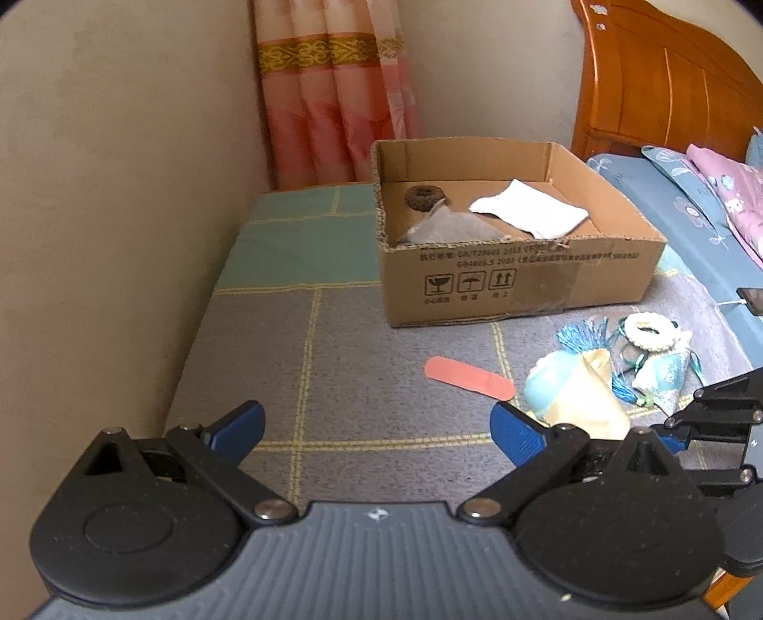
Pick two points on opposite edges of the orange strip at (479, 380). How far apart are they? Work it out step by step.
True span ≈ 7.0 cm
Edge pixels: (425, 363), (516, 392)
Span in pixels = sqrt((516 - 425)^2 + (392 - 363)^2) = 96 px
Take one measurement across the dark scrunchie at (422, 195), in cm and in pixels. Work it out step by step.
True span ≈ 4.6 cm
Edge pixels: (404, 198), (446, 198)
Span in pixels = 446 - 404 = 42 px
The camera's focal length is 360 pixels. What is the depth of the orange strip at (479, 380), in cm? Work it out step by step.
Distance from the camera = focal length * true span / span in pixels = 360 * 7.0 / 96 = 26.2 cm
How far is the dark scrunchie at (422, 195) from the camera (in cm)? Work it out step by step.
Distance from the camera = focal length * true span / span in pixels = 360 * 4.6 / 42 = 39.4 cm
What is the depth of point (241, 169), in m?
0.484
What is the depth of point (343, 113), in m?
0.610
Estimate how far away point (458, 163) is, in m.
0.422
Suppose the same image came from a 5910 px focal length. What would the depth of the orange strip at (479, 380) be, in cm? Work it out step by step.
Distance from the camera = focal length * true span / span in pixels = 5910 * 7.0 / 96 = 430.9 cm
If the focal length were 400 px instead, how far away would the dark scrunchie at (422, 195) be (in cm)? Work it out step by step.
Distance from the camera = focal length * true span / span in pixels = 400 * 4.6 / 42 = 43.8 cm
